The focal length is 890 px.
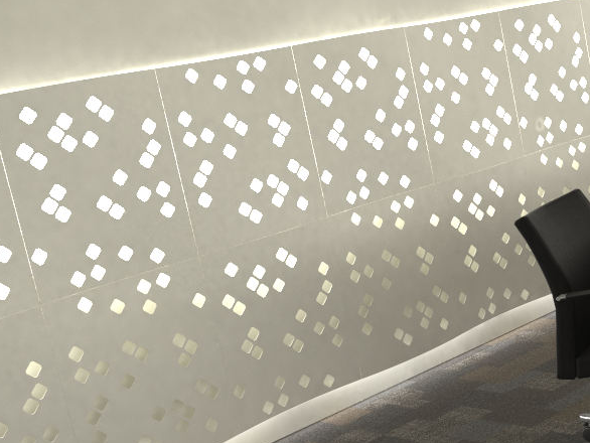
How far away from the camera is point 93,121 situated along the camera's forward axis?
2.84 m

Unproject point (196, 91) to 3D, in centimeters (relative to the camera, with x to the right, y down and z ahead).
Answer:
(-34, -45, 311)

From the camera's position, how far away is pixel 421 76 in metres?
3.77

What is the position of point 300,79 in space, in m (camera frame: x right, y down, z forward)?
(0.02, -0.53, 3.38)

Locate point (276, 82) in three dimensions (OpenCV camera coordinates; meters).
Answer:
(-0.07, -0.51, 3.32)

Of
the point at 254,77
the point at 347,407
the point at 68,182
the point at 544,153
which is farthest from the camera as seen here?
the point at 544,153

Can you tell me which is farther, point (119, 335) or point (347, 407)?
point (347, 407)

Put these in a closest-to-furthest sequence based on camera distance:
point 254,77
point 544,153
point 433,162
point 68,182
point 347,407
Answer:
point 68,182 < point 254,77 < point 347,407 < point 433,162 < point 544,153

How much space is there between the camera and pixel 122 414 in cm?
285

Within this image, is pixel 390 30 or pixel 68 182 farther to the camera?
pixel 390 30

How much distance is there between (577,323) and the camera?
240cm

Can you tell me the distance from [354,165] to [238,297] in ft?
2.49

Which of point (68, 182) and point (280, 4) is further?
point (280, 4)

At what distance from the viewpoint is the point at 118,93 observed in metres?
2.90

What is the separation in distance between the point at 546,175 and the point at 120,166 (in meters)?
2.19

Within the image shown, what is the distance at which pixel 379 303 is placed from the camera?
11.7ft

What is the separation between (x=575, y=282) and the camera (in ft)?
7.96

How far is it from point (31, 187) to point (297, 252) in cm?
104

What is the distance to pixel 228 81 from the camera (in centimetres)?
320

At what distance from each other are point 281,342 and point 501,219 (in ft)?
4.27

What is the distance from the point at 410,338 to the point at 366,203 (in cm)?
61

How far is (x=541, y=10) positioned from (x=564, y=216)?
1937 millimetres

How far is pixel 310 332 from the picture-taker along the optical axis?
3354 millimetres
